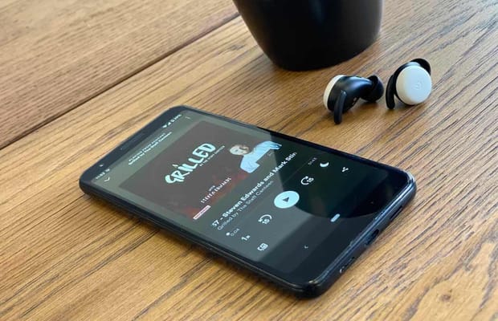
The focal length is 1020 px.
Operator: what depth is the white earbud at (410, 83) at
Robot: approx. 47.2 cm
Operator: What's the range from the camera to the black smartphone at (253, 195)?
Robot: approx. 44.5 cm
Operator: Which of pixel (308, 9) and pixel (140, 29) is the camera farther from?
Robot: pixel (140, 29)
